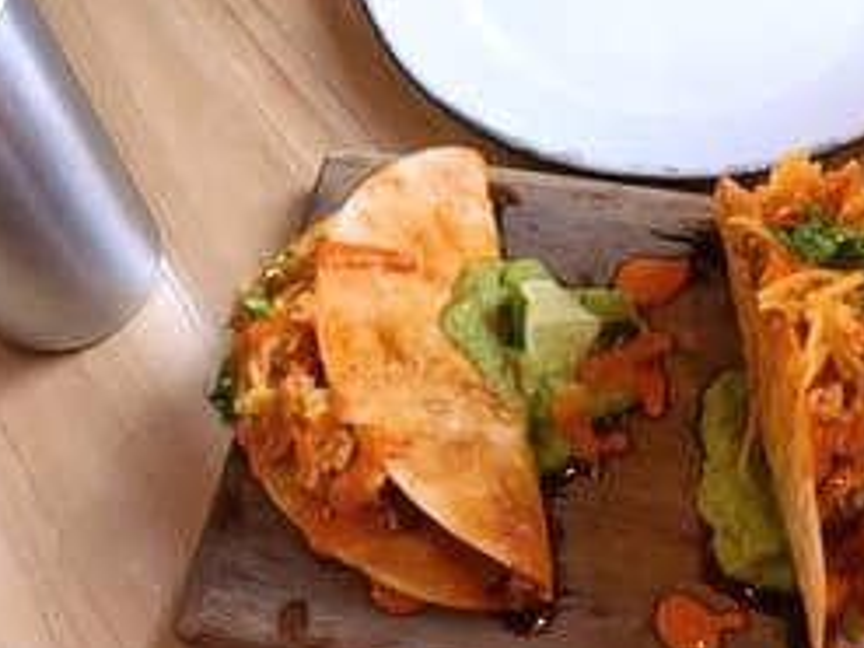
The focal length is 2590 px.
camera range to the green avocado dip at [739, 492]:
24.6 inches
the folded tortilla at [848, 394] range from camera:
23.8 inches
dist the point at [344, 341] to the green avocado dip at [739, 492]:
4.0 inches
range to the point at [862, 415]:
23.8 inches
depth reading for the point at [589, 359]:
25.2 inches
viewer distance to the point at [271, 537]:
24.9 inches
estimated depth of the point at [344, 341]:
24.3 inches
